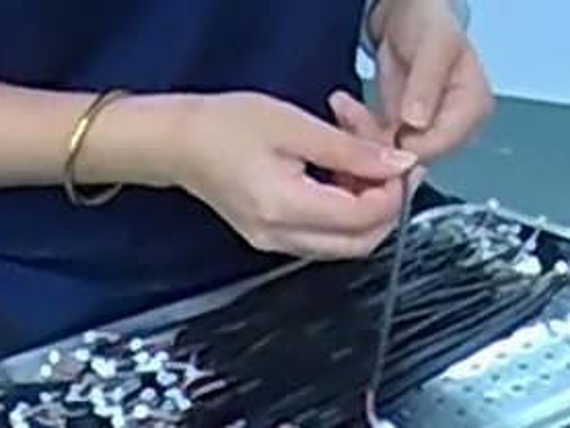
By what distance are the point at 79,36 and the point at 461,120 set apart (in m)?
0.22

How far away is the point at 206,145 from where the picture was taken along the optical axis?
66.7 cm

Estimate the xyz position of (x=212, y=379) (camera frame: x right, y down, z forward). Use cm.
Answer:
(-3.9, 9.0, 69.3)

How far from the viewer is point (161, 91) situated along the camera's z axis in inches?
27.03

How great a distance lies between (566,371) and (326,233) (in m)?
0.17

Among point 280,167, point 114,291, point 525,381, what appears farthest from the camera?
point 114,291

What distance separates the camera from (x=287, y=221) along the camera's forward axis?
0.65 meters

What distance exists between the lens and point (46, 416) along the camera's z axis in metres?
0.69

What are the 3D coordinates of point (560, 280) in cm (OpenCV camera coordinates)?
(16.5, 4.0, 78.1)

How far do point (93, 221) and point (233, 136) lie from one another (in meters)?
0.18

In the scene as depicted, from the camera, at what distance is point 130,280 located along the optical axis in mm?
803

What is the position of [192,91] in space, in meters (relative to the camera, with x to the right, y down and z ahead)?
(-0.050, -0.066, 0.692)

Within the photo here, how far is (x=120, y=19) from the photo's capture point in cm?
70.7

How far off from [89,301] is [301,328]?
0.14 meters

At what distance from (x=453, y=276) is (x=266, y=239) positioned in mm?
194

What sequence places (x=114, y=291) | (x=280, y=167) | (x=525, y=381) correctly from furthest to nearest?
(x=114, y=291)
(x=525, y=381)
(x=280, y=167)

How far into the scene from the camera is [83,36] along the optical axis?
0.70 meters

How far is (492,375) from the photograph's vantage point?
740 millimetres

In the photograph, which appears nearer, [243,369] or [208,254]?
[243,369]

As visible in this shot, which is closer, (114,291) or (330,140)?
(330,140)

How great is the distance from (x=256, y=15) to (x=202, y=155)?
0.441 feet

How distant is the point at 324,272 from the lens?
781 millimetres

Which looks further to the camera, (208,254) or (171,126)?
(208,254)
